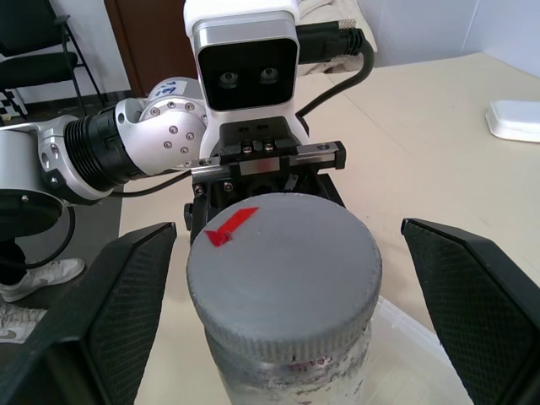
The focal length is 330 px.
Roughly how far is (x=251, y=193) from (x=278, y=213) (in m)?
0.08

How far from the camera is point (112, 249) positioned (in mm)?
74

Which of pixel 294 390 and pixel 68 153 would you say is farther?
pixel 68 153

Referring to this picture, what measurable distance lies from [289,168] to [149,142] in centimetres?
12.2

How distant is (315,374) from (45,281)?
48.89 inches

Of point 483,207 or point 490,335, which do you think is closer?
point 490,335

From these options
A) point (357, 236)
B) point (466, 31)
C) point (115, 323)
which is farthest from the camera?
point (466, 31)

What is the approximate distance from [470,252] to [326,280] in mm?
32

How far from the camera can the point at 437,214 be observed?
0.37 m

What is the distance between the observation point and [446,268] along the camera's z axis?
0.08 metres

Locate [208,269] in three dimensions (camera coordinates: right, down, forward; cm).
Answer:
(-1.3, 1.6, 7.9)

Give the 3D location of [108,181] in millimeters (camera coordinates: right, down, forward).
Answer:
(-119, -15, 255)

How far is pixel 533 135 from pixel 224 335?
0.58 m

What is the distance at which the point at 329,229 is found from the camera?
0.09 metres

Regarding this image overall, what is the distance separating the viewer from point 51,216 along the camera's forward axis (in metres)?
0.25

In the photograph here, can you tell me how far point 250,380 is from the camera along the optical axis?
7.9 centimetres

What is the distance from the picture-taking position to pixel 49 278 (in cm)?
106.9

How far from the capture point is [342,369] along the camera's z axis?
0.08 meters

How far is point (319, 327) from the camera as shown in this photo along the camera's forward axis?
6.6cm

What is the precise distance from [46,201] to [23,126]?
0.06m

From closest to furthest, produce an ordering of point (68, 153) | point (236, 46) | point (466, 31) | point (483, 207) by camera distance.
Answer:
point (236, 46) < point (68, 153) < point (483, 207) < point (466, 31)

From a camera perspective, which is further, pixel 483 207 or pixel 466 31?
pixel 466 31

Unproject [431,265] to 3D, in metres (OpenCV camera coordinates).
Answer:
(0.044, 0.017, 0.086)
